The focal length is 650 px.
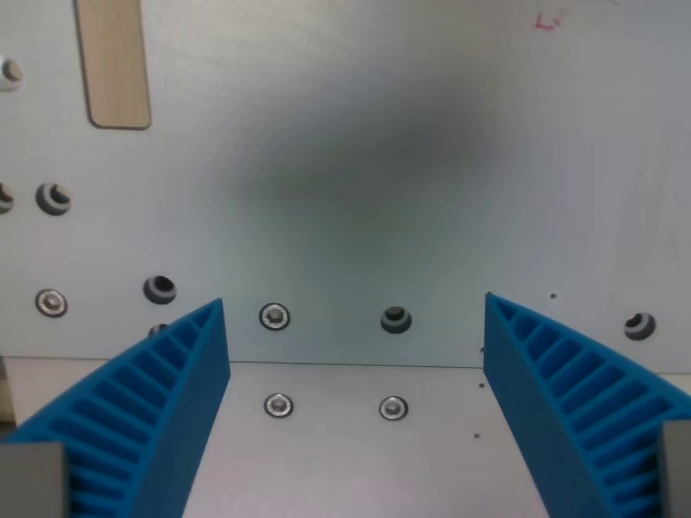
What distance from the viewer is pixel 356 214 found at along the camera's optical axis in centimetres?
35.2

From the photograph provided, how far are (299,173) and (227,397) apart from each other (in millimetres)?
147

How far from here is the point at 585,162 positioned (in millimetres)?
343

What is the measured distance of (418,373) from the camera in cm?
39.0

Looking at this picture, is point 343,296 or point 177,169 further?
point 343,296

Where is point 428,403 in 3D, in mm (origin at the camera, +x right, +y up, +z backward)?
(48, -84, -397)

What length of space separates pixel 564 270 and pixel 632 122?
8.5 cm

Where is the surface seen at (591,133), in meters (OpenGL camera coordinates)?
(0.124, 0.068, -0.337)

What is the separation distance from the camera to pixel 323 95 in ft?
1.079

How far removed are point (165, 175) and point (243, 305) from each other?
84 mm

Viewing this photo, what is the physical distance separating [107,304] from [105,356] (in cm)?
3.4

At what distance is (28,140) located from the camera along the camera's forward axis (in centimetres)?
33.9

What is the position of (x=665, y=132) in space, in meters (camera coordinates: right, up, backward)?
(0.162, 0.069, -0.337)

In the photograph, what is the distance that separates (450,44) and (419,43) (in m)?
0.015

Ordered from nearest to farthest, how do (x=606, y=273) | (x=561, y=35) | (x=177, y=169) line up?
(x=561, y=35) < (x=177, y=169) < (x=606, y=273)

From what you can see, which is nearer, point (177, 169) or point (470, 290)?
point (177, 169)

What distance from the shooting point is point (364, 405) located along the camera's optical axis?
0.398m

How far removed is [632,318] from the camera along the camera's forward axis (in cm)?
38.3

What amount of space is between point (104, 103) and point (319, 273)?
14.1 centimetres

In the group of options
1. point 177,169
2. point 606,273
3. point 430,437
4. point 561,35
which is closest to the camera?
point 561,35

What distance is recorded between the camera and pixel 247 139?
1.107ft

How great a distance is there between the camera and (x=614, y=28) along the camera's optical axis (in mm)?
318

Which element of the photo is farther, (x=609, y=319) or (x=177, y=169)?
(x=609, y=319)
